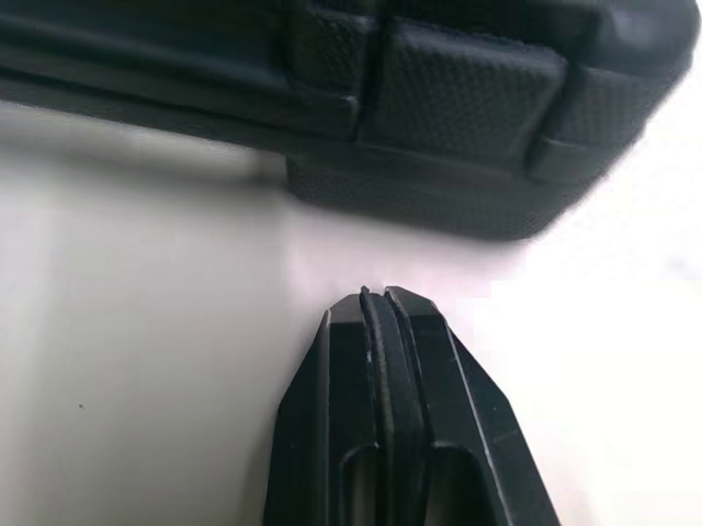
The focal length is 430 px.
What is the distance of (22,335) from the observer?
89 mm

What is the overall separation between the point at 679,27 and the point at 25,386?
12.8cm

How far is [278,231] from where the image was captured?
106 mm

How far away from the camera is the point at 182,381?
88 mm

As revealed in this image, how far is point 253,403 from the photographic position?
8.7cm

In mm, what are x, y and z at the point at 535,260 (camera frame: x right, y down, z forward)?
(49, -2, 112)

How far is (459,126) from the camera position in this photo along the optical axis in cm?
7.2

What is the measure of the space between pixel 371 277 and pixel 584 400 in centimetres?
5.5

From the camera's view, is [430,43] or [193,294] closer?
[430,43]

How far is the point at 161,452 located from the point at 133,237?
0.05 meters

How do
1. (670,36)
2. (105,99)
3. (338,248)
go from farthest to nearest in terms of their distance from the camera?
(338,248), (105,99), (670,36)

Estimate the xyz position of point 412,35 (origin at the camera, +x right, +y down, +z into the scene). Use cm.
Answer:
(0.9, -3.3, 6.1)

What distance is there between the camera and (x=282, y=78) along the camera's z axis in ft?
0.23

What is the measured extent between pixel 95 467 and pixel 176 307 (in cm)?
3.4

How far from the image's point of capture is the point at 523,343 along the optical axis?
0.10 meters

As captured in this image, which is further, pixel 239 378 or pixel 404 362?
pixel 239 378

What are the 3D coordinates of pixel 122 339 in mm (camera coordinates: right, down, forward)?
(-48, 16, 91)

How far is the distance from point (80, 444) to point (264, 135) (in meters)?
0.07

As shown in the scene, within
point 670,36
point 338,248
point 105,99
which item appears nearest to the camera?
point 670,36

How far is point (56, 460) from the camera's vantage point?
8.0 centimetres

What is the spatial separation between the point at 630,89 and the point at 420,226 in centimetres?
5.7

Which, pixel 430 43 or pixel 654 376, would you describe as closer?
pixel 430 43

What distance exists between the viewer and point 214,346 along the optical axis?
0.09 metres
